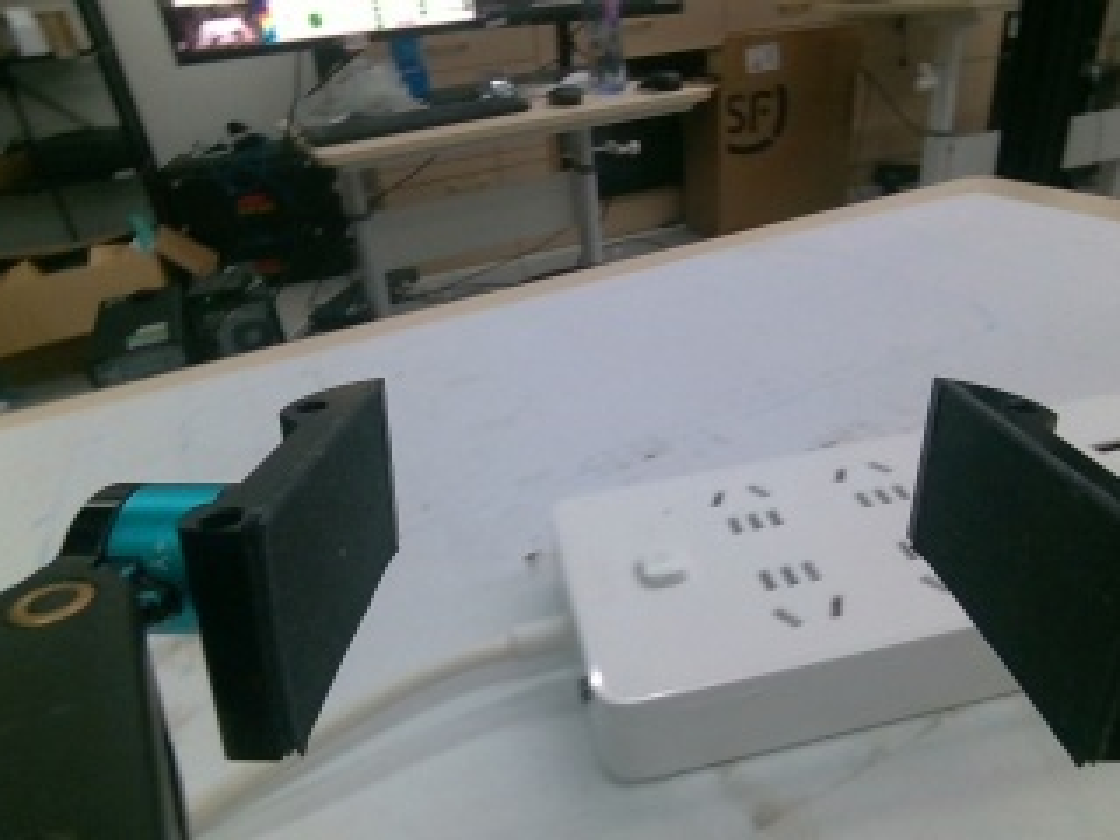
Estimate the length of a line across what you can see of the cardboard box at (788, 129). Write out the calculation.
True size ≈ 59.2 cm
Endpoints: (687, 129), (852, 129)
Apparent size = 852 - 687 = 165 px
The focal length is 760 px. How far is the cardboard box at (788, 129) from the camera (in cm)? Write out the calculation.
Distance from the camera = focal length · true size / apparent size = 760 · 59.2 / 165 = 272.7 cm
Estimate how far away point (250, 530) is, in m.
0.066
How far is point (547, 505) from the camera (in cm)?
30.0
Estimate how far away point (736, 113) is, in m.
2.489
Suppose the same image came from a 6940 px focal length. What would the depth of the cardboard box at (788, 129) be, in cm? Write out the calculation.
Distance from the camera = focal length · true size / apparent size = 6940 · 59.2 / 165 = 2490.0 cm
